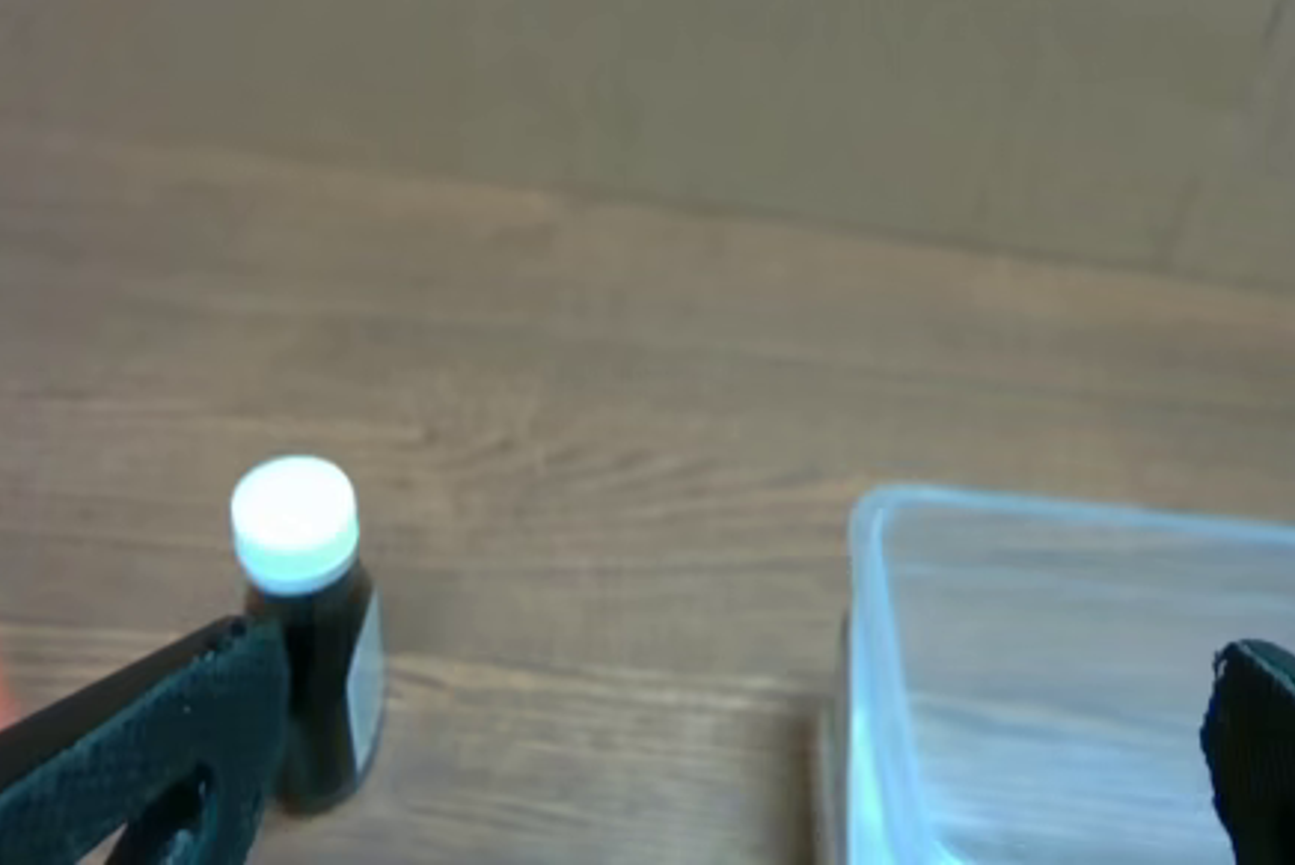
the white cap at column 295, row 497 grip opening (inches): 1.2
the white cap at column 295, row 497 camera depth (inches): 10.0
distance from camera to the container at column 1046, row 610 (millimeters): 343
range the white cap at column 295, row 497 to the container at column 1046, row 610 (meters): 0.250
